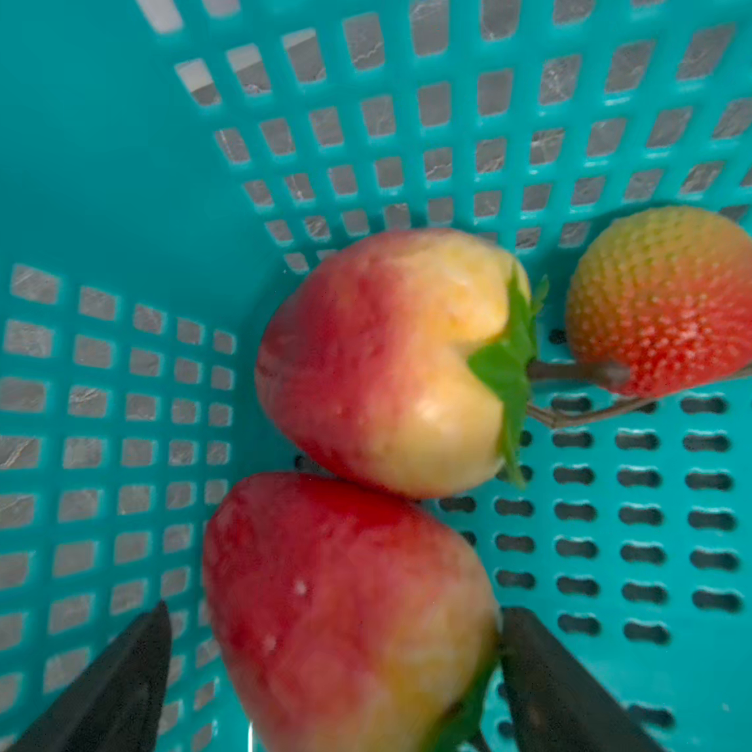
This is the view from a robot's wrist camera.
What is the distance that the fingertips are from the teal basket @ column 13, row 156? Report lengths in mm. Roughly is fine. Leave out the unit.
108
